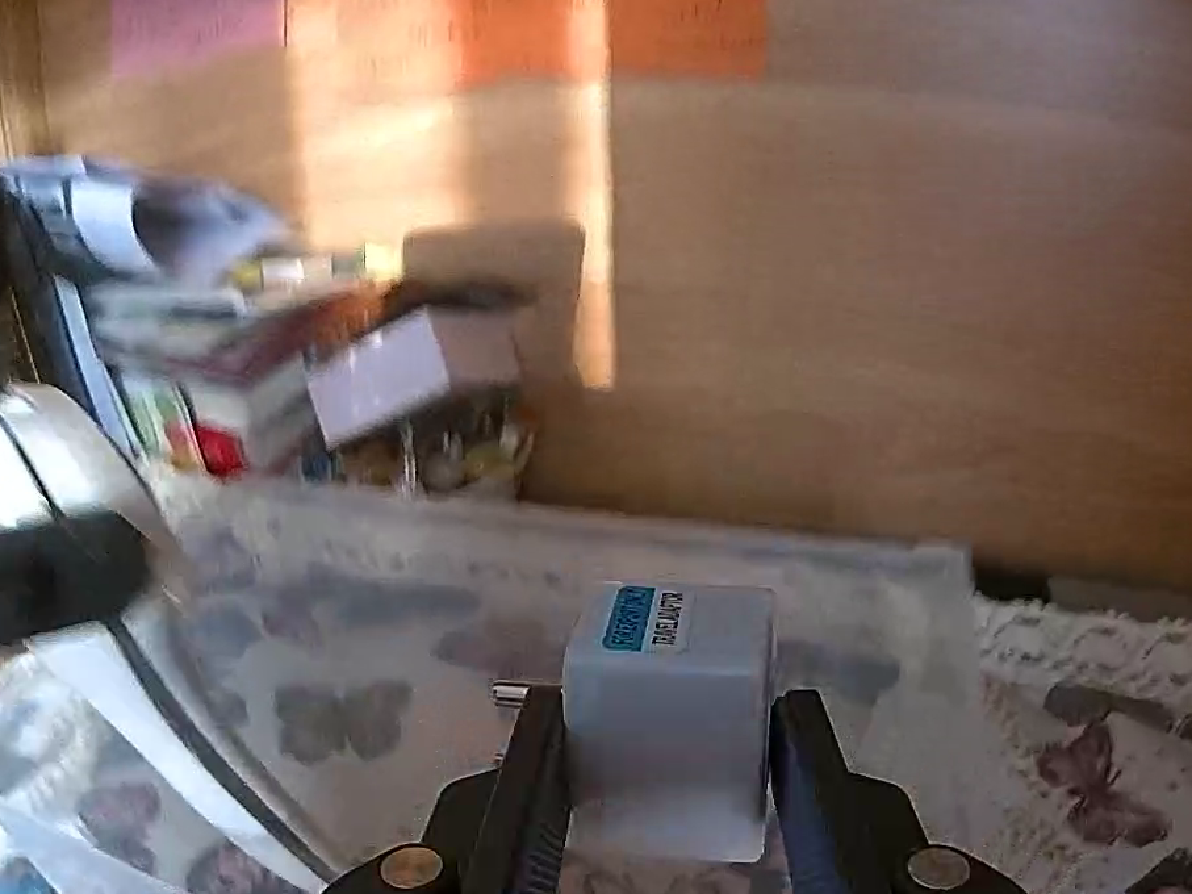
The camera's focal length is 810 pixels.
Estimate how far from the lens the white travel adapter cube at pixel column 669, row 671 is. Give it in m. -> 0.106 metres
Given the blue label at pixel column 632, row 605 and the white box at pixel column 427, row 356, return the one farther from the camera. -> the white box
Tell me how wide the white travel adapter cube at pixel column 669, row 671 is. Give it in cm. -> 2.7 centimetres
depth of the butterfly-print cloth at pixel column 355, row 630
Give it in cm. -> 30.6 centimetres
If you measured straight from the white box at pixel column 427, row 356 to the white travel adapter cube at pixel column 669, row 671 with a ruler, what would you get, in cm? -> 24.1 centimetres
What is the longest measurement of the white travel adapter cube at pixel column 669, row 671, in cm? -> 4.0 centimetres
